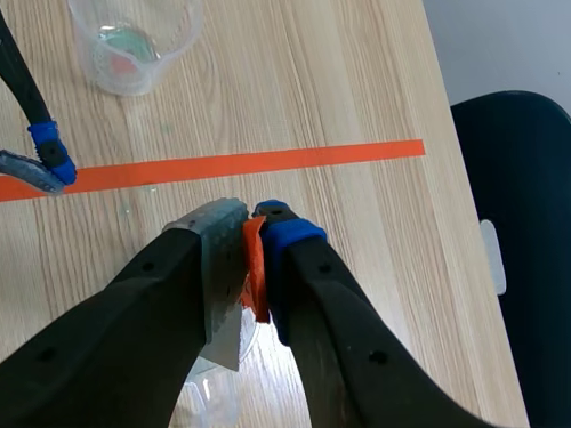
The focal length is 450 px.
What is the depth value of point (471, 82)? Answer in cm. 115.1 cm from the camera.
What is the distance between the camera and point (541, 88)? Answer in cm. Estimated at 105.8 cm.
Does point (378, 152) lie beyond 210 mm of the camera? Yes
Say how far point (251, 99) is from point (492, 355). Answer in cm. About 41.9 cm, straight-line.
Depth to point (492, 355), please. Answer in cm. Estimated at 54.3 cm.
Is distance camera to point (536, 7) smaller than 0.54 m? No
